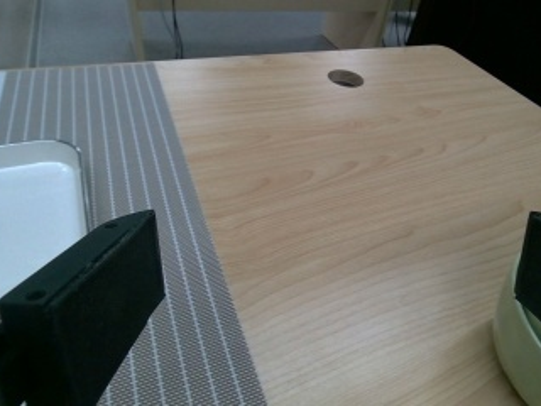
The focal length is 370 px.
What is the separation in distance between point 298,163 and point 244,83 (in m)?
0.158

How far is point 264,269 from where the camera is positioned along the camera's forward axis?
0.856 ft

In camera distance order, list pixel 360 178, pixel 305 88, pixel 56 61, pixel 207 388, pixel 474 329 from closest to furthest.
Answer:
pixel 207 388 → pixel 474 329 → pixel 360 178 → pixel 305 88 → pixel 56 61

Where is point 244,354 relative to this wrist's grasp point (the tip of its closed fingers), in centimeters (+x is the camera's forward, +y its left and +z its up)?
(10.7, 3.6, -8.3)

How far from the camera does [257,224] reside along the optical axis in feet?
0.953

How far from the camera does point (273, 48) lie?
2137 mm

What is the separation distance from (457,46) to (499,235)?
136.8 centimetres

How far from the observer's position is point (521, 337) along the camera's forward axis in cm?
17.8

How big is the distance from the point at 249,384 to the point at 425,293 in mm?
138

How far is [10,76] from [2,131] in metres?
0.103

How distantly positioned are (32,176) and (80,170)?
0.044 meters

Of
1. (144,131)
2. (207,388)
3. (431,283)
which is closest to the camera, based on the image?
(207,388)

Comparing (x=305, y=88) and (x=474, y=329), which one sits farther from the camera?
(x=305, y=88)

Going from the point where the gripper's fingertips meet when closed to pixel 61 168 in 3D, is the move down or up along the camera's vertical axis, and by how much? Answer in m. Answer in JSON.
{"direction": "up", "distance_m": 0.035}

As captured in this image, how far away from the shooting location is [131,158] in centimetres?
33.5

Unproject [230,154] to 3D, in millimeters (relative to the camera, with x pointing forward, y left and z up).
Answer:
(349, 36, 45)

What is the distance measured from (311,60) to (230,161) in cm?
25.9

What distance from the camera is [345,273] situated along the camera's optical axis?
0.865 ft

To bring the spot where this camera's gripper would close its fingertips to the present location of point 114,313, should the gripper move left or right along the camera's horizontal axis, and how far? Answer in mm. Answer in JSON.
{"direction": "left", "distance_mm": 50}

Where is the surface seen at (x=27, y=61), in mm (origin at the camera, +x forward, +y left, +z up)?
(1775, 1106, 648)

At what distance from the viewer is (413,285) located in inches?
10.21

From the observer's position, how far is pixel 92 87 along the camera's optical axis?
41.3cm

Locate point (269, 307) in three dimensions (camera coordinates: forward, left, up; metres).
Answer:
(0.241, 0.000, -0.068)

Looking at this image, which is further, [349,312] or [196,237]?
[196,237]

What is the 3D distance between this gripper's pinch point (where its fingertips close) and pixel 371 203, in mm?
216

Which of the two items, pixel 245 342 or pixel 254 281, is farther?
pixel 254 281

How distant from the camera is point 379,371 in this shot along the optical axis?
21.5 cm
